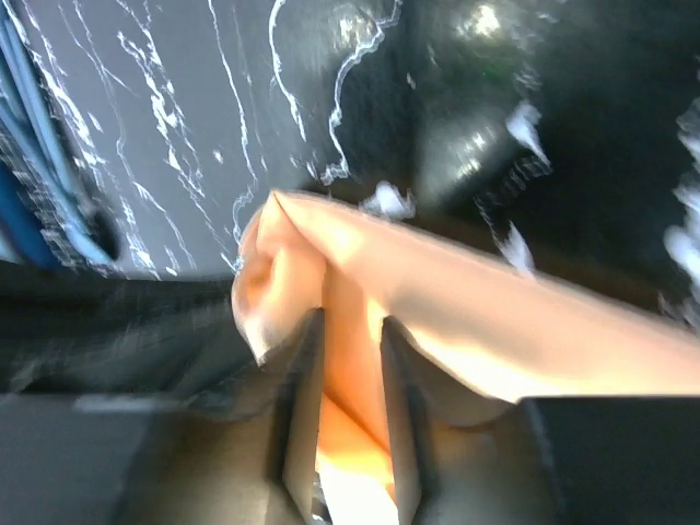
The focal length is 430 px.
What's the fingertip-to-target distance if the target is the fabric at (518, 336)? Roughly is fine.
56 mm

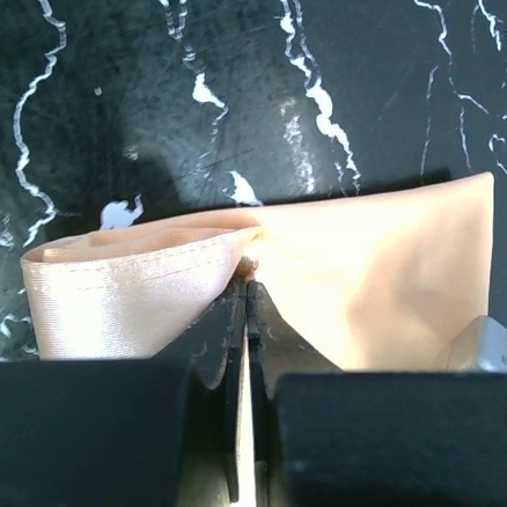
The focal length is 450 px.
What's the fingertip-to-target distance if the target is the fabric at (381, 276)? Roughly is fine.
54 mm

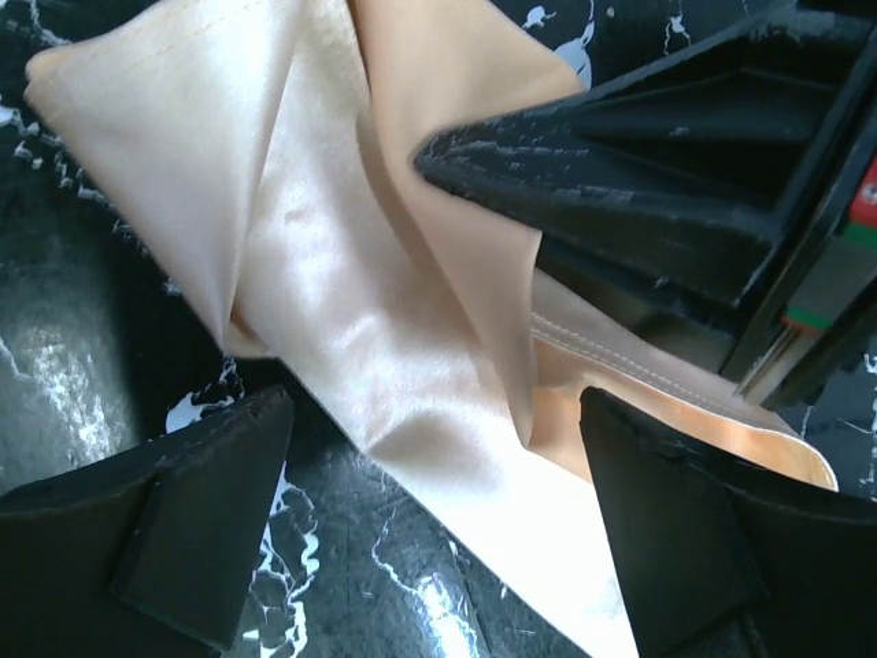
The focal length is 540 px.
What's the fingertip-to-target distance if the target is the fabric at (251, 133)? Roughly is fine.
82 mm

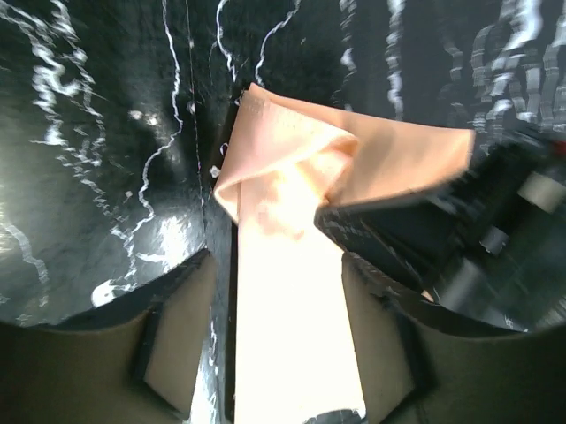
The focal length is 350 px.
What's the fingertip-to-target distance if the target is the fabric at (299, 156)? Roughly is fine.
66 mm

